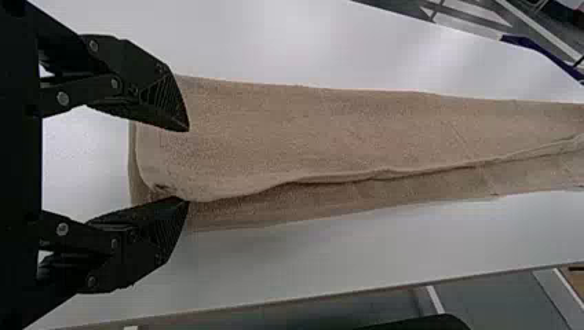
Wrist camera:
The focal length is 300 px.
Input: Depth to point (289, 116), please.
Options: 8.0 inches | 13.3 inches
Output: 13.3 inches
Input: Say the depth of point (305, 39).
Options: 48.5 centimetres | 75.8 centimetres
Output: 48.5 centimetres
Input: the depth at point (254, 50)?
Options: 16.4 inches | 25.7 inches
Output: 16.4 inches
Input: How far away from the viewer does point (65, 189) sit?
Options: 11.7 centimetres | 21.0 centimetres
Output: 21.0 centimetres
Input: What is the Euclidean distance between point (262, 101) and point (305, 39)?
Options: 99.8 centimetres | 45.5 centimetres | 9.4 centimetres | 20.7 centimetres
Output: 20.7 centimetres
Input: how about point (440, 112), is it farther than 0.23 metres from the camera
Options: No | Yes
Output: Yes
